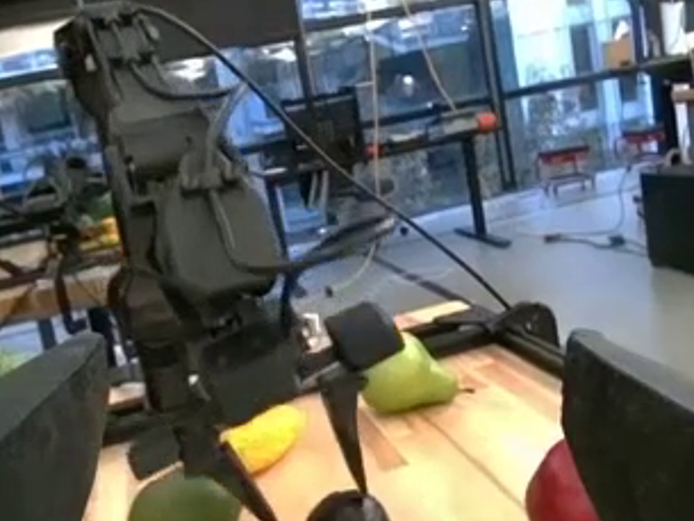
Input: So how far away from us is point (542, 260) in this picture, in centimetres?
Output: The camera is separated from point (542, 260) by 425.0 cm.
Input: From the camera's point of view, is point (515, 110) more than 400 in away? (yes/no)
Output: No
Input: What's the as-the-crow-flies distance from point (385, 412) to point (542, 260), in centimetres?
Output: Measured in 3D, the distance from point (385, 412) to point (542, 260) is 368.4 cm.
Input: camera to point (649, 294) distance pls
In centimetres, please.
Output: The z-distance from the camera to point (649, 294) is 341.2 cm.
